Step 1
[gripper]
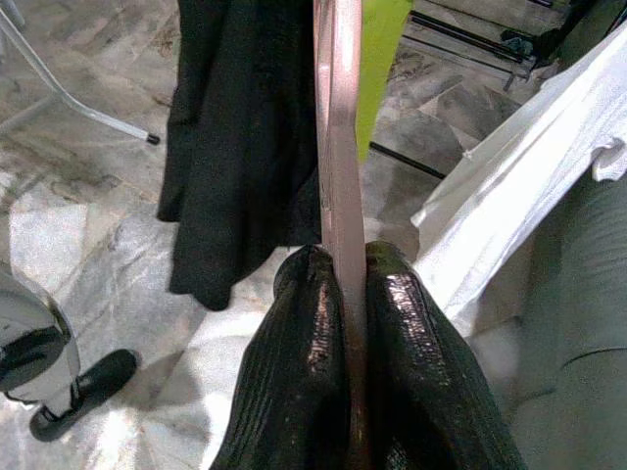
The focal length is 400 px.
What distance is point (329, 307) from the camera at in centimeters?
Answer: 6.7
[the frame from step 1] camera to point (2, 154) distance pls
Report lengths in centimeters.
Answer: 97.8
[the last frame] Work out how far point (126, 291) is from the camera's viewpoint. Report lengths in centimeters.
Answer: 83.8
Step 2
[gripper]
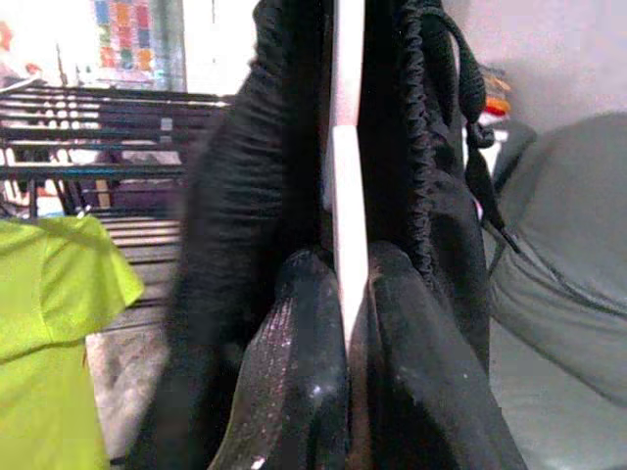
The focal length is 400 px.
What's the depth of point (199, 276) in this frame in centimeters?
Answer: 9.3
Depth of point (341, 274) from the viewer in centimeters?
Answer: 7.6
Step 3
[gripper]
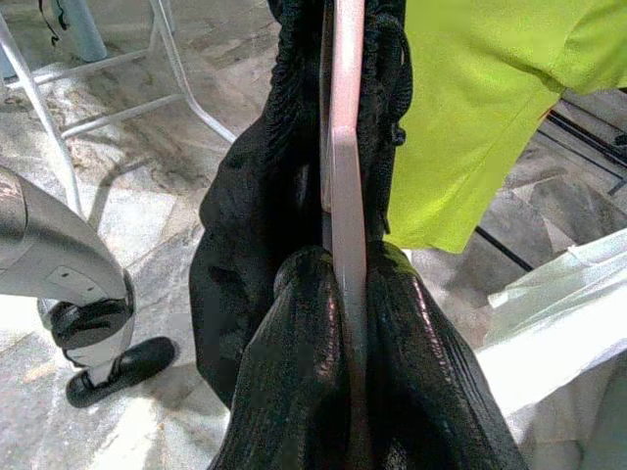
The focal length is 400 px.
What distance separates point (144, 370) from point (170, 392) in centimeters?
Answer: 6.3
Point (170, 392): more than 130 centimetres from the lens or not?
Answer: No.
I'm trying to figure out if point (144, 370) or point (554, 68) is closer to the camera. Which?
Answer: point (554, 68)
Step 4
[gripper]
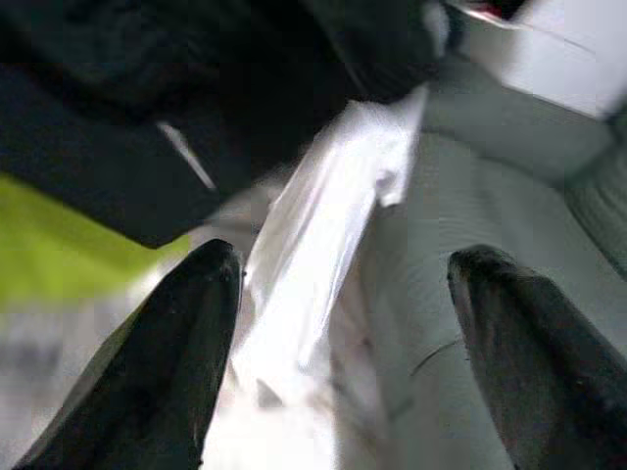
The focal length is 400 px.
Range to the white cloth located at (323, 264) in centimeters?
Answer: 54.7
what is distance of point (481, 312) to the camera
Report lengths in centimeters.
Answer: 8.3
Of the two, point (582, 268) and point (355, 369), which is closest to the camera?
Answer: point (582, 268)
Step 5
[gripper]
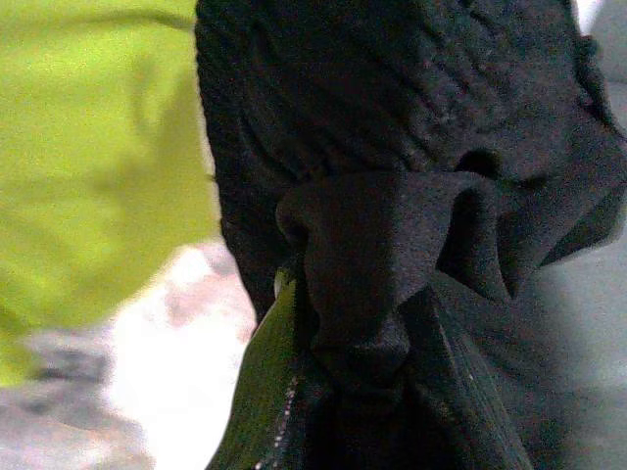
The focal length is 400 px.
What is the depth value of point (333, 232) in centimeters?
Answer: 6.2
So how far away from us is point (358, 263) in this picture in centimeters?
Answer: 6.0
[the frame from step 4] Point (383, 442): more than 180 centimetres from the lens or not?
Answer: No.
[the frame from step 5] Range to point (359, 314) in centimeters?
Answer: 6.1
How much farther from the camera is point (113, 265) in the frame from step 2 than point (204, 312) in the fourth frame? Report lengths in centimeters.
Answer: 53.8
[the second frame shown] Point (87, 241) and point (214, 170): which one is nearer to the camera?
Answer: point (214, 170)
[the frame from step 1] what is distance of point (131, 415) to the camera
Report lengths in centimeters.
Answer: 71.7
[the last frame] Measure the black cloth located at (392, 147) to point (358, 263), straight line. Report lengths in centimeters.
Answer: 1.9
